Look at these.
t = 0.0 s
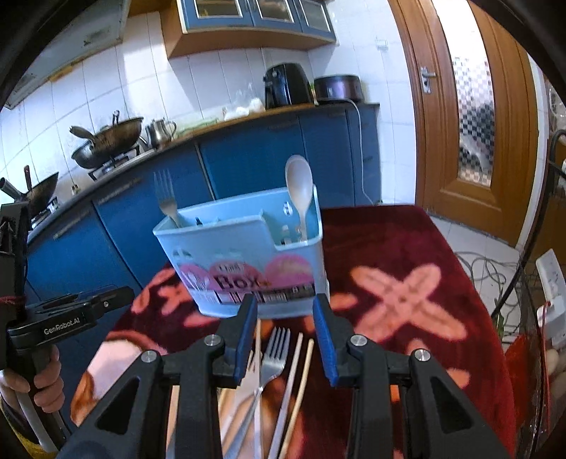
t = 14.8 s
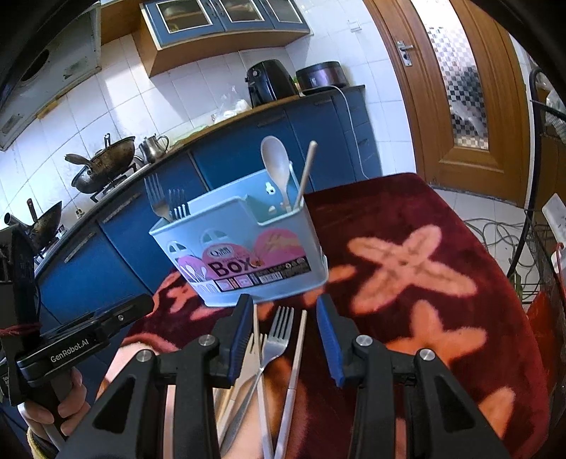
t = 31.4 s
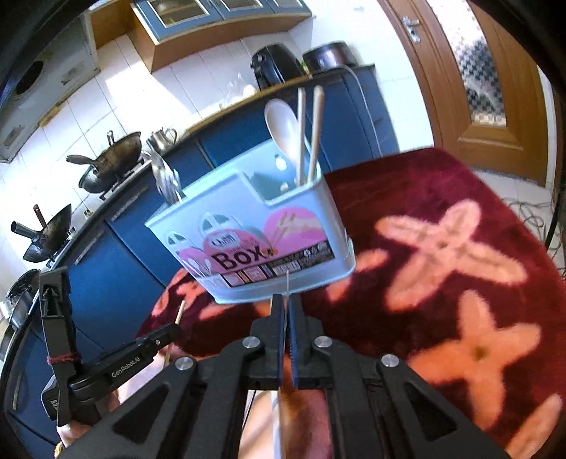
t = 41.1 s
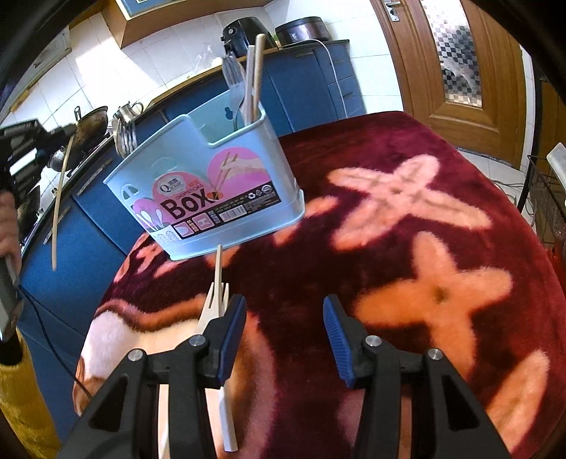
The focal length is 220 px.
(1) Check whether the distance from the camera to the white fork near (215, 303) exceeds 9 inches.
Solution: No.
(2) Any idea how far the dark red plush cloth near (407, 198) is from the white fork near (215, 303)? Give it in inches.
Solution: About 7.7 inches apart.
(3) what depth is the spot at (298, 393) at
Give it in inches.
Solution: Depth: 4.0 inches.
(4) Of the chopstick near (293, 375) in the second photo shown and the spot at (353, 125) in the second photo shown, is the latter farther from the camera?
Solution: Yes.
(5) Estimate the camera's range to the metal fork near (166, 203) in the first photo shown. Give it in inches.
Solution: I'd estimate 9.9 inches.
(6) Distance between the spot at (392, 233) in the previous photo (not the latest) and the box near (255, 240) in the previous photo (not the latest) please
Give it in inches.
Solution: roughly 5.9 inches
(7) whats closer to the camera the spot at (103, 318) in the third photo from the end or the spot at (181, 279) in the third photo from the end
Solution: The spot at (103, 318) in the third photo from the end, I think.
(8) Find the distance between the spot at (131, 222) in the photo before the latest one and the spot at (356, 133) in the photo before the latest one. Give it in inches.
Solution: I'd say 43.9 inches.
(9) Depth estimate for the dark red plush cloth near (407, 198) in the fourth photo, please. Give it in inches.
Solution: About 6.9 inches from the camera.
